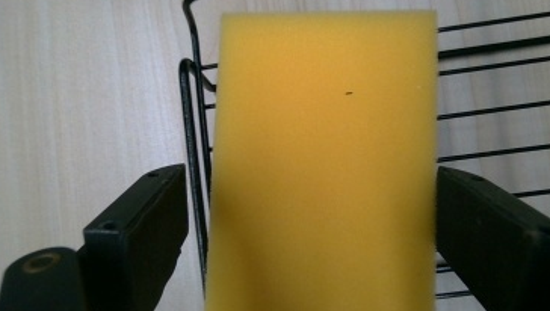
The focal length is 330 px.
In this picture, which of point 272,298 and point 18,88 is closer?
point 272,298

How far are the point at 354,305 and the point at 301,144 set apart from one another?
0.052 metres

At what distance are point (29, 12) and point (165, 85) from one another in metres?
0.092

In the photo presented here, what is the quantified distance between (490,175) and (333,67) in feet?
0.377

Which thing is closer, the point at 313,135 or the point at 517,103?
the point at 313,135

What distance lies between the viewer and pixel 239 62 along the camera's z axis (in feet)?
0.353

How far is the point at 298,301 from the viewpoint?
0.325 ft

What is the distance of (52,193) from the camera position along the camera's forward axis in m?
0.179

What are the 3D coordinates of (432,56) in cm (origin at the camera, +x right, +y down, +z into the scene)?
(5.1, -3.2, 10.6)

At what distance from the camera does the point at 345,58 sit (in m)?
0.105

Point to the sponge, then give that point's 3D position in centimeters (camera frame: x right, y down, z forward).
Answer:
(322, 175), at (1.5, 0.6, 10.3)

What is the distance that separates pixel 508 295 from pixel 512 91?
0.136 metres

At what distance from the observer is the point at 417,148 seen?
0.101 meters

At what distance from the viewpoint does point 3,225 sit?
180 millimetres

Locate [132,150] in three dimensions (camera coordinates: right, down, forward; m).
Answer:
(-0.077, -0.003, 0.177)

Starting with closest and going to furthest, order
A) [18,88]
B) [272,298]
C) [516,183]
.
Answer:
[272,298] → [516,183] → [18,88]

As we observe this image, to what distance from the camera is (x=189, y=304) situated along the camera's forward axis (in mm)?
170

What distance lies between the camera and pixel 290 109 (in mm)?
105
